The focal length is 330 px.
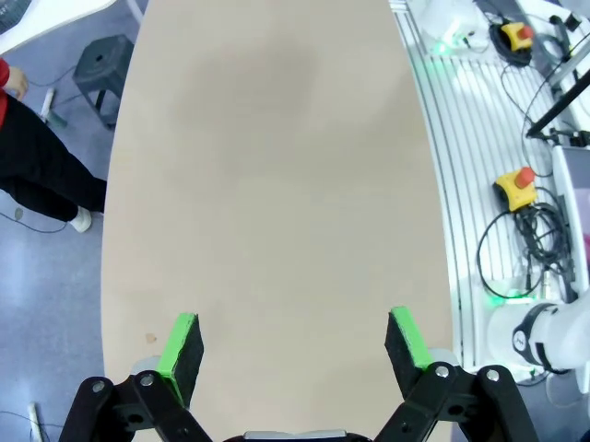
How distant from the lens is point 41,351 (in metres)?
1.359

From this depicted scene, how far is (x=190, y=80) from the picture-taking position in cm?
60.2

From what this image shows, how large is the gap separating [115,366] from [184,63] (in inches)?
23.64

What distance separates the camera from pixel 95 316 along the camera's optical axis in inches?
54.99

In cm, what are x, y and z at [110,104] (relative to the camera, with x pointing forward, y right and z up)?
(161.1, -104.3, 69.8)

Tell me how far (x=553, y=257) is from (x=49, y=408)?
7.467 ft

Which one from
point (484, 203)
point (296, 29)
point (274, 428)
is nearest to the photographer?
point (274, 428)

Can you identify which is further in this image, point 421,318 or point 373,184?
point 373,184

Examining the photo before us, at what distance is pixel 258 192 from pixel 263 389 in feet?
1.043

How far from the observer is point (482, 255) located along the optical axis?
0.645 m

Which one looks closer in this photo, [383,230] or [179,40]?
[383,230]

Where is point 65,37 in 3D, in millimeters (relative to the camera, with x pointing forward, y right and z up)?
(1811, -1734, 1447)

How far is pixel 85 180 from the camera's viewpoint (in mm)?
1189

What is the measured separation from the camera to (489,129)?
0.710 m

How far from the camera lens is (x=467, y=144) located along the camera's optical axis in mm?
703

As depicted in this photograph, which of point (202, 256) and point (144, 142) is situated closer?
point (202, 256)

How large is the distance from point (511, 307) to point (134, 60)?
96.4 cm

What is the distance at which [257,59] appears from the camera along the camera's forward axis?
0.606 meters

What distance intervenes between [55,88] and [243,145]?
80.56 inches

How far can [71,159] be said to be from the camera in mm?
1087

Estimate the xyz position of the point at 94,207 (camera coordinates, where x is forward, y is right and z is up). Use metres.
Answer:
(1.326, -0.902, 0.090)

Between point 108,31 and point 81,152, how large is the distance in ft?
3.169

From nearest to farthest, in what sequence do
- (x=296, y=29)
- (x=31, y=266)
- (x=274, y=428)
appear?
(x=274, y=428), (x=296, y=29), (x=31, y=266)
